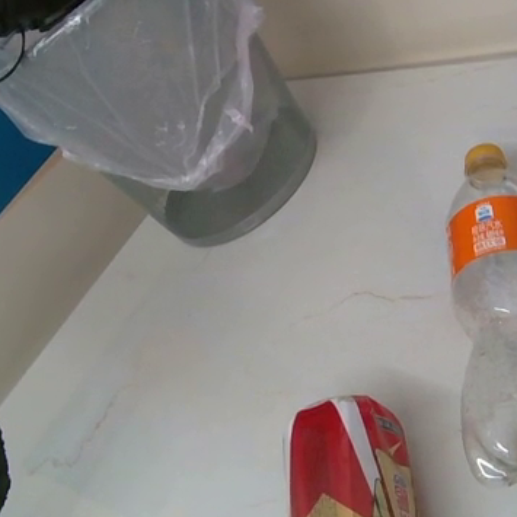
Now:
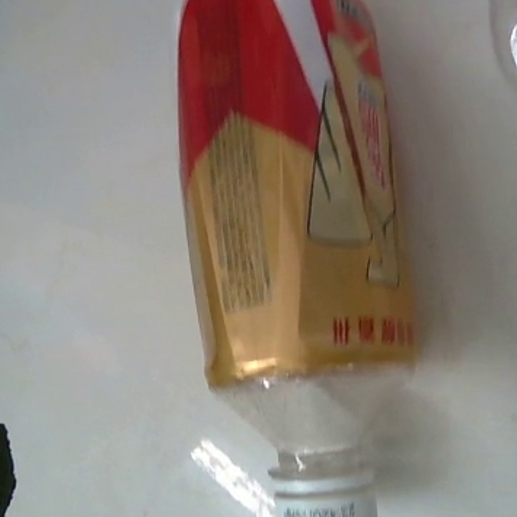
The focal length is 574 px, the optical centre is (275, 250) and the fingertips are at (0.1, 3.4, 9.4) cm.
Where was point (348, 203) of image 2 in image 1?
out of view
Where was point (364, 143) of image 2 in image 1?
[399, 514]
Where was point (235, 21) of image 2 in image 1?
[323, 439]
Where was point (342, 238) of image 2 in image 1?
out of view
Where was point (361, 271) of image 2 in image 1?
out of view
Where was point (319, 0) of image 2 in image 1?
[369, 427]
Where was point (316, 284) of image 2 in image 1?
out of view
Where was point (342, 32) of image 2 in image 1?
[383, 444]
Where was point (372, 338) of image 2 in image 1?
out of view
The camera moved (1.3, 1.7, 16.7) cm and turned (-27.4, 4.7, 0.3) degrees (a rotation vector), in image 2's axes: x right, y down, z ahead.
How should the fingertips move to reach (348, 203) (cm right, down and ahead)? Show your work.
In image 1: out of view, so can't triangulate
Depth ~ 16.4 cm
Right of the camera = (x - centre x) * depth / focal length = (348 - 275) * 16.4 / 574 = 2.1 cm
Down from the camera = (y - centre y) * depth / focal length = (203 - 250) * 16.4 / 574 = -1.3 cm
From the fingertips = (right, down, depth) - fingertips = (2.1, -1.3, 16.4) - (0.1, 3.4, 9.4) = (2.0, -4.7, 7.0) cm
Between the fingers? no
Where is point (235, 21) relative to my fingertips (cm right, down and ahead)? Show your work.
In image 1: (323, 439)
Lens distortion: small
With the camera's turn undone = (323, 439) rotated by (27.4, -4.7, -0.3) degrees = (274, 157)
Disparity in y = 157 - 21 = 136 px
Pixels from centre = 157 - 250 = -93 px
Depth = (focal length * move down - pixels from centre * move ahead) / disparity = (574 * 1.7 - (-93) * 16.7) / 136 = (975.8 - (-1553.1)) / 136 = 2528.9 / 136 = 18.6 cm
Right of the camera = (x - centre x) * depth / focal length = (235 - 275) * 18.6 / 574 = -1.3 cm
Down from the camera = (y - centre y) * depth / focal length = (21 - 250) * 18.6 / 574 = -7.4 cm
From the fingertips = (right, down, depth) - fingertips = (-1.3, -7.4, 18.6) - (0.1, 3.4, 9.4) = (-1.4, -10.8, 9.2) cm
Between the fingers? no
